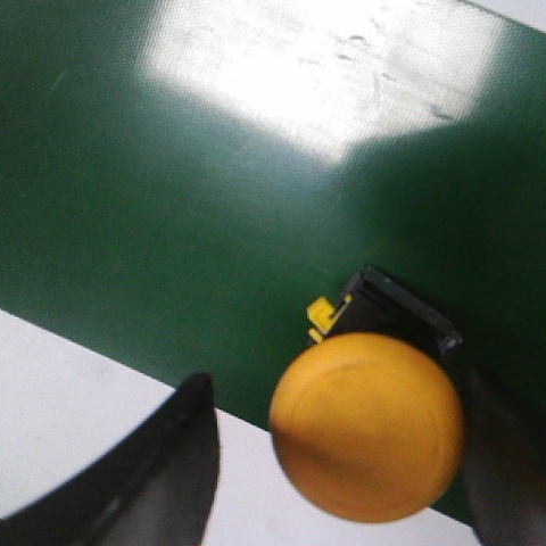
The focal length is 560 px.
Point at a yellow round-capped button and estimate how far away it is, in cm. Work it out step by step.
Pixel: (366, 421)
Edge pixels: (271, 427), (463, 427)
Span in pixels = 463 - 271 = 192 px
Real span ~ 3.8 cm
Distance from the camera = focal length * real span / span in pixels = 560 * 3.8 / 192 = 11.1 cm
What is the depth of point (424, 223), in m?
0.173
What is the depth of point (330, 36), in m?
0.167
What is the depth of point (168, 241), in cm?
18.3
